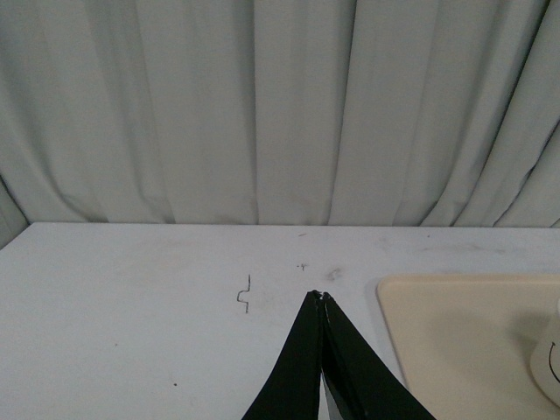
How much distance lies between point (470, 238) and the plate at (456, 323), point to point (inches)? 8.5
Say the depth of the plate at (456, 323). Report lengths in inches. 16.8
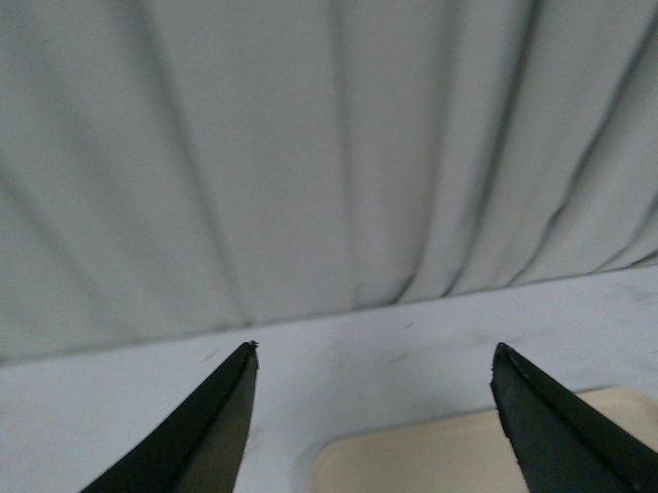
How much distance lies between the plate at (411, 452) and point (236, 113), point to point (inches)? 11.8
Say the depth of the plate at (411, 452). Report lengths in inches. 13.6
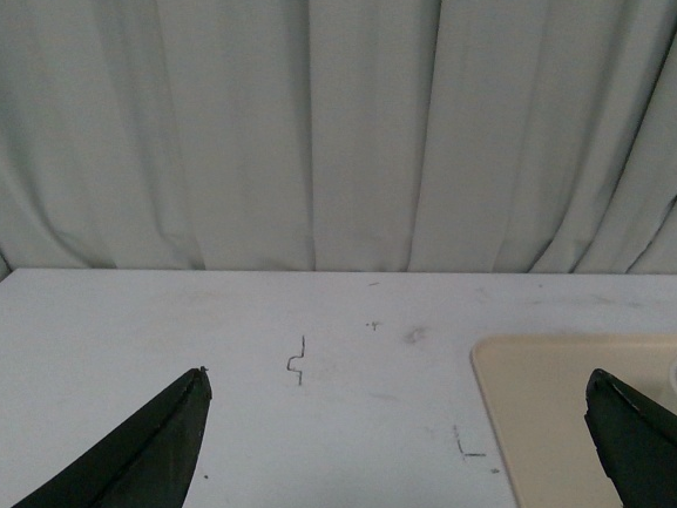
How much distance lies between point (49, 354) and point (405, 155), point to point (inches)? 16.8
Say the depth of point (299, 455). Report lengths in inches. 14.7
